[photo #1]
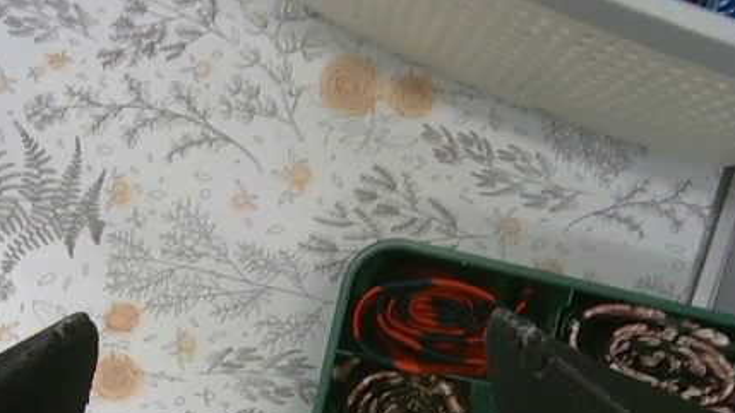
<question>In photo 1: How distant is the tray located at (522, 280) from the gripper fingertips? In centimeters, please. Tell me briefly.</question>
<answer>Something like 23.6 centimeters.</answer>
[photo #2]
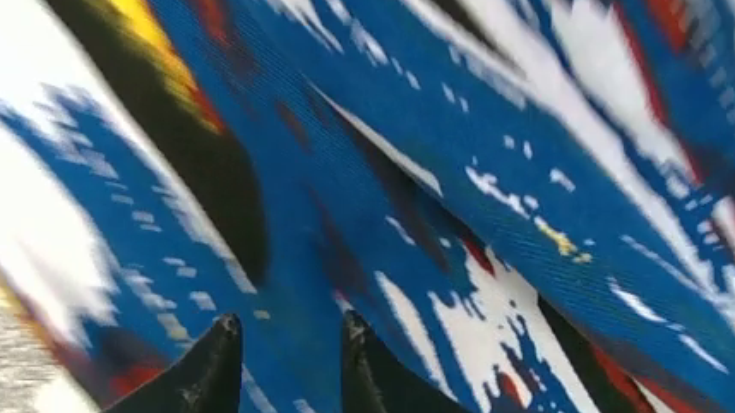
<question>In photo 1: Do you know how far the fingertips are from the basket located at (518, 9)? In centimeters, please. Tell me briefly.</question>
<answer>About 19.5 centimeters straight-line.</answer>
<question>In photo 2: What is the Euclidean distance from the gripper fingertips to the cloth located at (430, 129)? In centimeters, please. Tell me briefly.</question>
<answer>My estimate: 5.9 centimeters.</answer>
